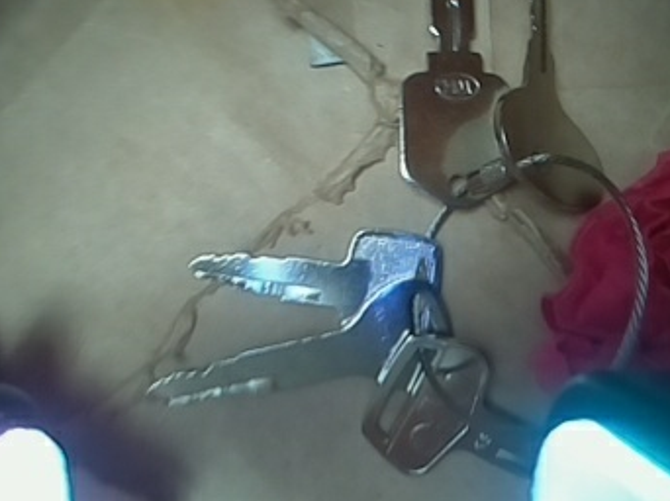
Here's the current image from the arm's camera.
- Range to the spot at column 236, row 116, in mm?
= 135
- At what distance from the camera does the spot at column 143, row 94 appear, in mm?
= 135
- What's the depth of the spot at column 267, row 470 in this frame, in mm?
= 132
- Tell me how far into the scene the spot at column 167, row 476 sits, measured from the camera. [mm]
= 132
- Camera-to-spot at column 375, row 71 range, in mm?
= 133
